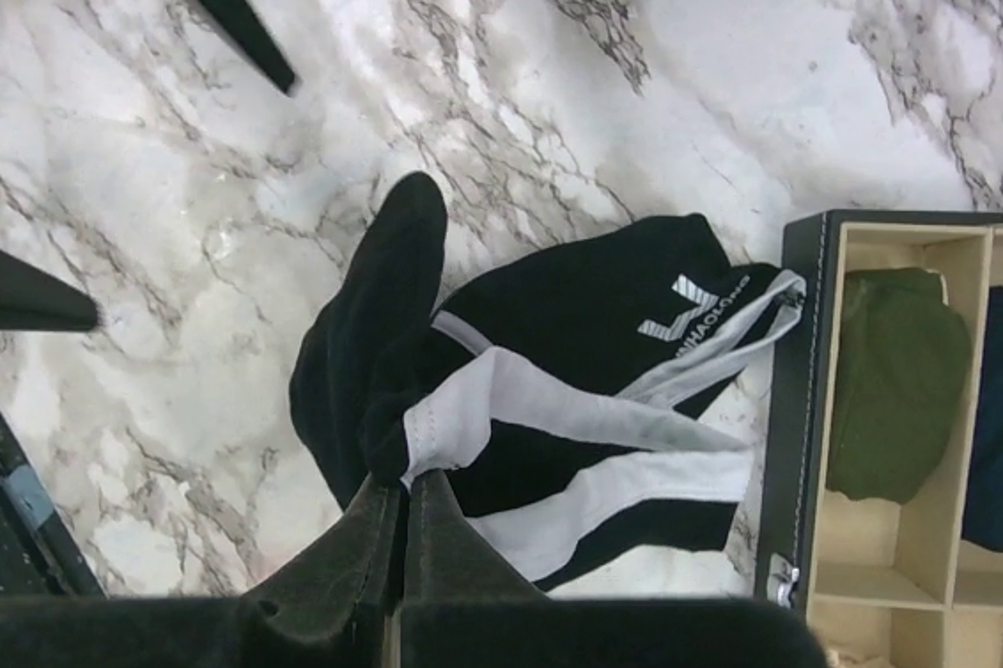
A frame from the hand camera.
Taking its longest dimension, the fabric located at (906, 344) measures about one hundred one millimetres.
The fabric located at (906, 344) has a depth from the camera of two hundred ninety-three millimetres.
The true width of the fabric located at (906, 344) is fifty millimetres.
